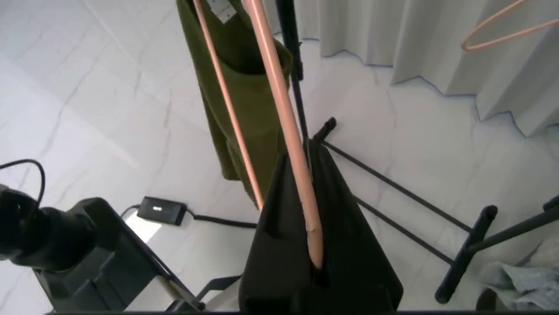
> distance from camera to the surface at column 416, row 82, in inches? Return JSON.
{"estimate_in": 54.4}
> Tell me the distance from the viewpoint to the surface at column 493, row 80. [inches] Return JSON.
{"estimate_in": 44.1}
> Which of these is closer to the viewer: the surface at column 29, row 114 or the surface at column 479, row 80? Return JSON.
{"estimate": "surface at column 479, row 80"}
